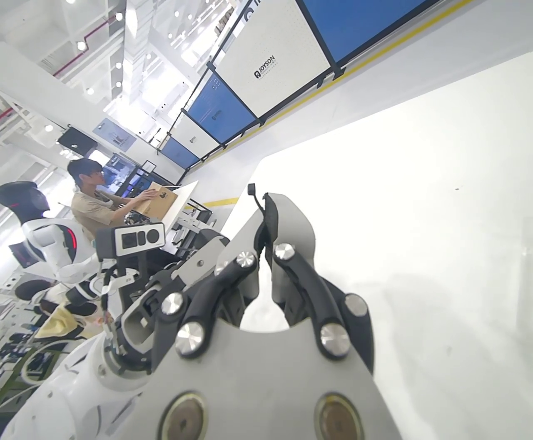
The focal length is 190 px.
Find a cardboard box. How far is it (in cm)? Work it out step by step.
Position in the image: (156, 208)
Edges: (147, 217), (166, 188)
Apparent size = √((166 - 147)² + (217 - 188)²) = 35 px
Real size ≈ 28.9 cm
Distance from the camera = focal length · real size / apparent size = 190 · 28.9 / 35 = 156.9 cm
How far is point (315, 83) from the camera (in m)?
2.24
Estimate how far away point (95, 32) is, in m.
3.47
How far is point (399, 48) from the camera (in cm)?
154.0
